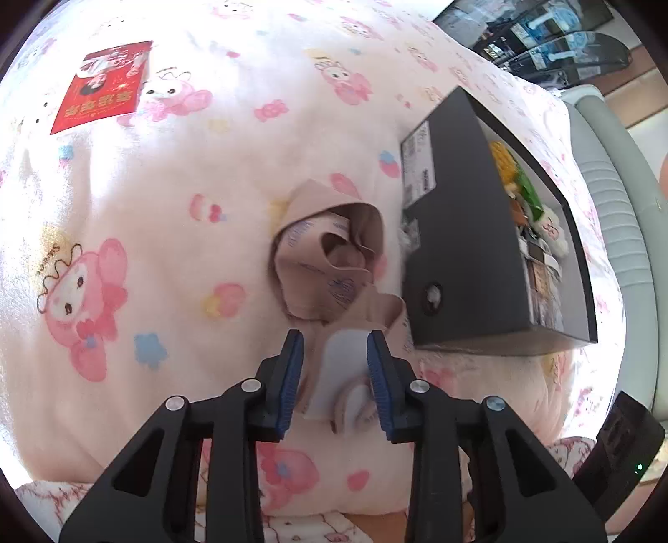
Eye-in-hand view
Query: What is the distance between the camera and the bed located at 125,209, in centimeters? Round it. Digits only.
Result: 12
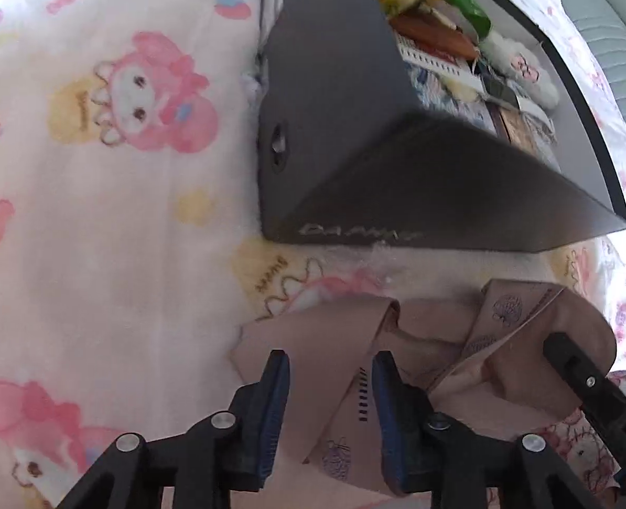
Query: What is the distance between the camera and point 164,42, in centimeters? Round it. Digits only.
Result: 15
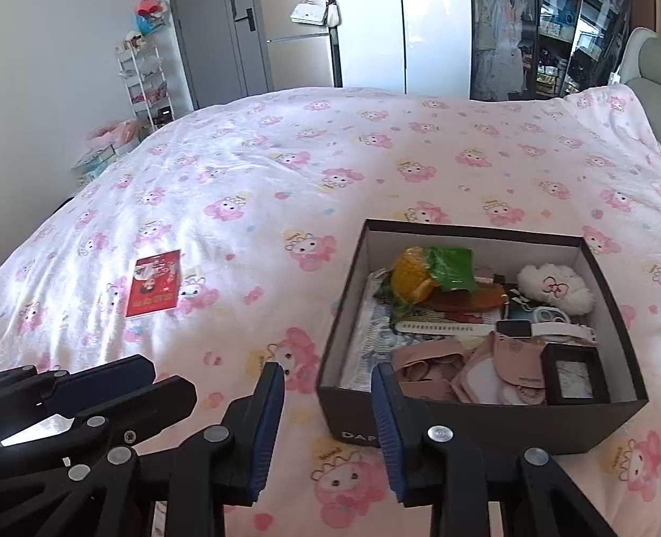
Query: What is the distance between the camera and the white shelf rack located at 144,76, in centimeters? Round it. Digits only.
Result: 196
